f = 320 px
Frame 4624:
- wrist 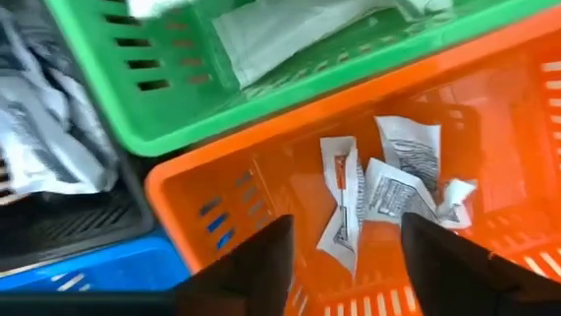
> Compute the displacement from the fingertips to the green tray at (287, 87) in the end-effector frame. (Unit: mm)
18 left, 47 up, 9 back
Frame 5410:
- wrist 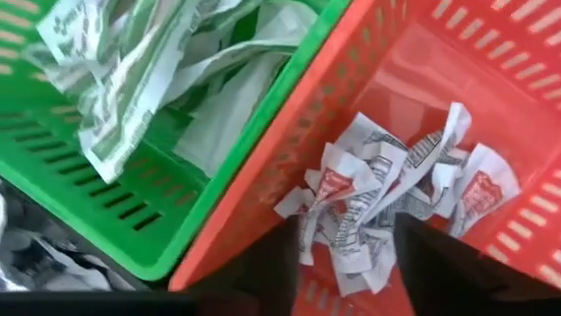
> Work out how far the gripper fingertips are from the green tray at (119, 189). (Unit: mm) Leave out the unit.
93
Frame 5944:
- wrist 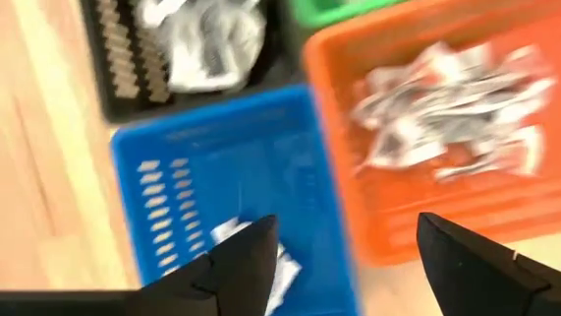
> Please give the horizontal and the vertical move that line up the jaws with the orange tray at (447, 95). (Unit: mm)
60 right, 34 up
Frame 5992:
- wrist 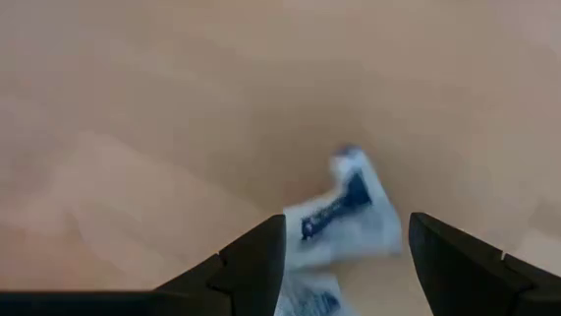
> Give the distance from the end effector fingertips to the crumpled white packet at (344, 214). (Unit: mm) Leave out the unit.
7
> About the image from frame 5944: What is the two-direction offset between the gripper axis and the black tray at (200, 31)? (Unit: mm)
78 left, 67 up
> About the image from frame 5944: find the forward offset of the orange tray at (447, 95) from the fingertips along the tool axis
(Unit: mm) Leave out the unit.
77
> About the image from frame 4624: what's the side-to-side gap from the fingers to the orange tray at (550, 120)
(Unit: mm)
84 right
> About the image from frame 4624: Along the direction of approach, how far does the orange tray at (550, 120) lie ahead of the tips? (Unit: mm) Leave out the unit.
31
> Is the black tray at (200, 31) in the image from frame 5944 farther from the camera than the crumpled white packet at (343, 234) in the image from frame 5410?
yep
